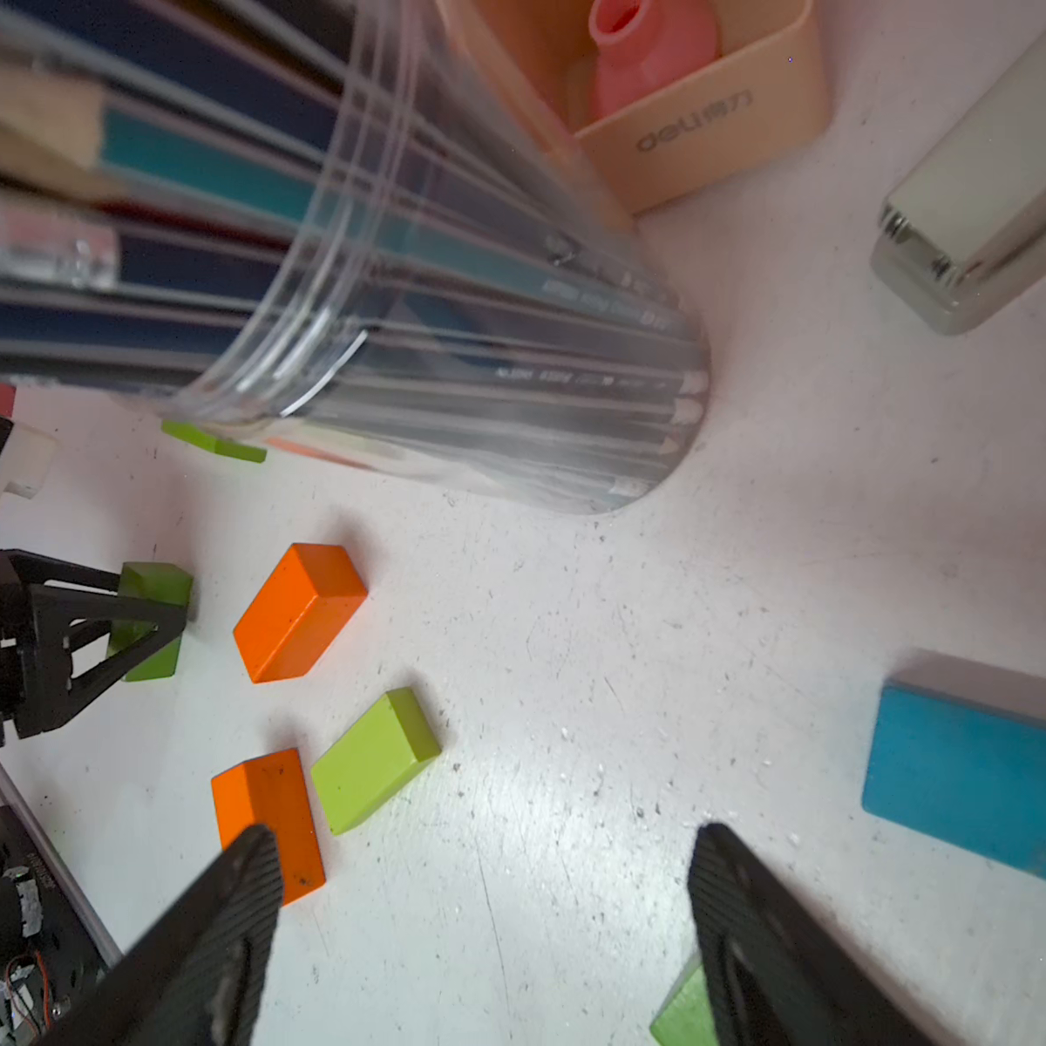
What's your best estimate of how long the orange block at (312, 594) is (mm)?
I make the orange block at (312, 594) about 68 mm.
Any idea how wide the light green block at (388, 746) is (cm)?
The light green block at (388, 746): about 3.3 cm.
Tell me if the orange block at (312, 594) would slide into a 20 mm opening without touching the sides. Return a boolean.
false
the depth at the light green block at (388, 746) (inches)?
Somewhere near 9.3 in.
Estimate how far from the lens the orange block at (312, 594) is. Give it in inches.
Close to 9.8 in.
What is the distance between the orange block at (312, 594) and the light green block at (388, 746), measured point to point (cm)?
Close to 6.7 cm.
